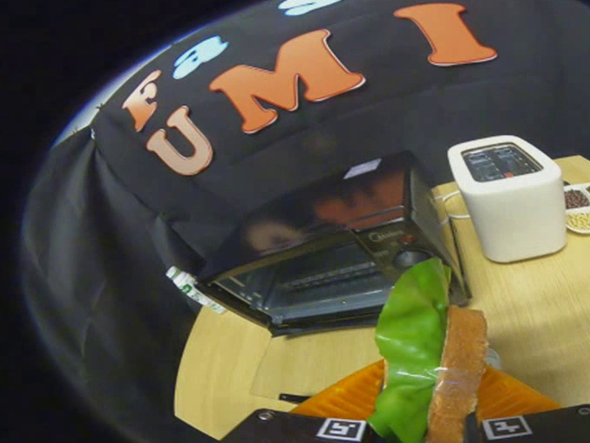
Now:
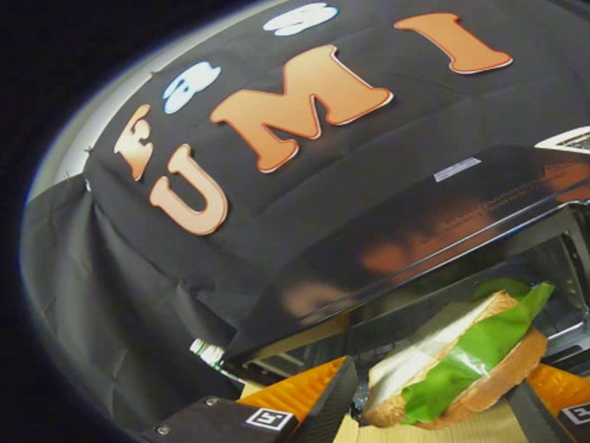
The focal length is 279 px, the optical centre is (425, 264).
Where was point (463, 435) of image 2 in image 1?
[339, 352]
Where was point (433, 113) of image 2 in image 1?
[395, 98]
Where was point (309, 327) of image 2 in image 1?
[251, 273]
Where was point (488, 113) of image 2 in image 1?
[444, 104]
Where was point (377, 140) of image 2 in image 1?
[343, 115]
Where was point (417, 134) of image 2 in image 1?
[377, 115]
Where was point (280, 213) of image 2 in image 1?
[257, 164]
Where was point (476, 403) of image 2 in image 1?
moved
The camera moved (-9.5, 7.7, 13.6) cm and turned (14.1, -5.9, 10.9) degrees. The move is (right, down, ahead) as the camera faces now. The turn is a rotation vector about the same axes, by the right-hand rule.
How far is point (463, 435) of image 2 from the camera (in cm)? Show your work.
Same point in image 1: (339, 352)
Lens distortion: too large to triangulate
Estimated depth ≈ 23.6 cm
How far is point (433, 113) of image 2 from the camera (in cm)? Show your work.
Same point in image 1: (395, 98)
Lens distortion: too large to triangulate
Estimated depth ≈ 49.3 cm
